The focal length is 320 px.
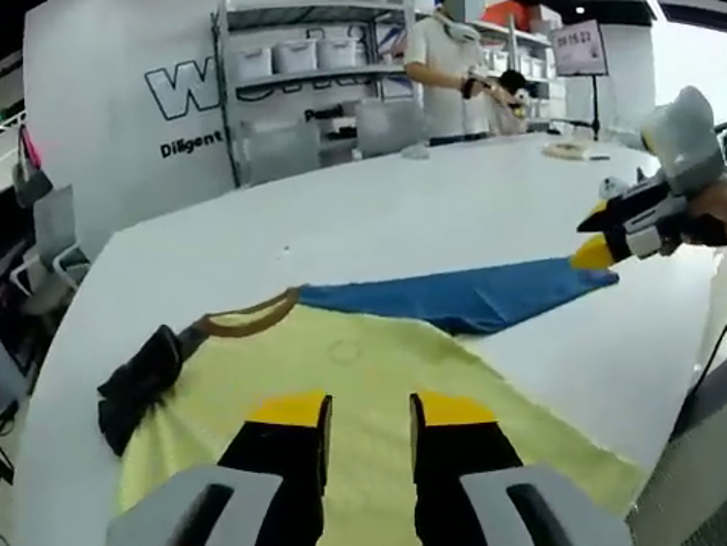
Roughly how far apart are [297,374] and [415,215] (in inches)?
16.72

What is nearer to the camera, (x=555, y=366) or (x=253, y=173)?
(x=555, y=366)

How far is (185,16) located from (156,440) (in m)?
2.955

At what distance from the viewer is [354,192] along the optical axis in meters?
0.819

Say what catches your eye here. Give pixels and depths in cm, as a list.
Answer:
- dark sleeve (140, 377): 26.0 cm
- brown collar (252, 317): 38.1 cm
- metal shelf rack (311, 99): 260.2 cm
- person (439, 61): 130.5 cm
- long blue sleeve (456, 296): 37.7 cm
- white table (480, 199): 67.8 cm

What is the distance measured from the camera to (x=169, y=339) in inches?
10.97

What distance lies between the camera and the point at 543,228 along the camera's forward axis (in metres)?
0.518

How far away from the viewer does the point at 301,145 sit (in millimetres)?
1961

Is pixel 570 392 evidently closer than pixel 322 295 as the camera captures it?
Yes

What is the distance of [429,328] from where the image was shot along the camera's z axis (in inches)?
12.31

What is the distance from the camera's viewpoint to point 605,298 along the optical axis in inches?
12.83

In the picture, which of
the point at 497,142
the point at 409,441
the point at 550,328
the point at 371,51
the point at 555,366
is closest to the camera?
the point at 409,441

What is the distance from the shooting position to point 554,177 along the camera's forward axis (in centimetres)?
79.2

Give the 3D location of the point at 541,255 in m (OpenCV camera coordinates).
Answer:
(0.271, -0.023, 0.439)

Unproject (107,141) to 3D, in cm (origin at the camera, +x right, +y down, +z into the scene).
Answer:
(-200.5, -98.1, 177.1)

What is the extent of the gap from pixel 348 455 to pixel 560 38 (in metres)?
2.558

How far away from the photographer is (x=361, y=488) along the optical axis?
192 mm

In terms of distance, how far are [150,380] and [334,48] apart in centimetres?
245.1
